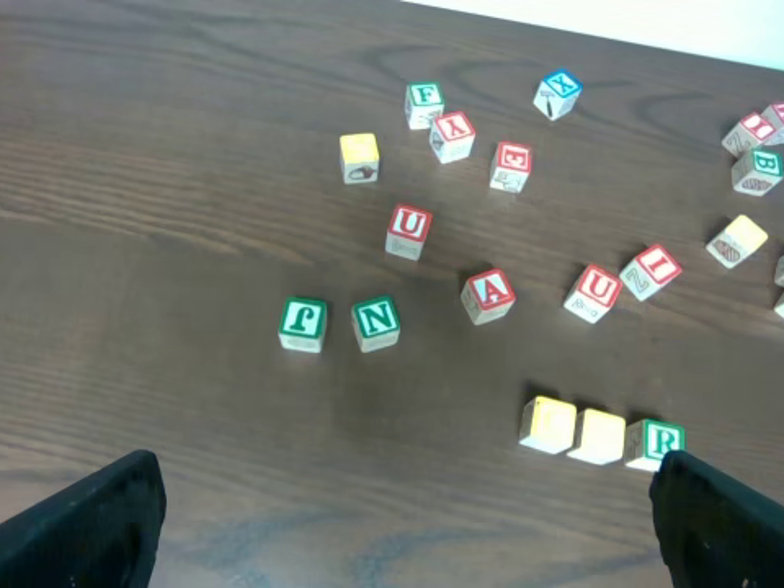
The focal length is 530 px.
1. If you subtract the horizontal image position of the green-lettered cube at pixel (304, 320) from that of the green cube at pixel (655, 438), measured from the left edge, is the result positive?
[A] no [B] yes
B
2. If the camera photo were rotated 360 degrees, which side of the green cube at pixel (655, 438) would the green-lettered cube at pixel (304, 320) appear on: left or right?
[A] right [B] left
B
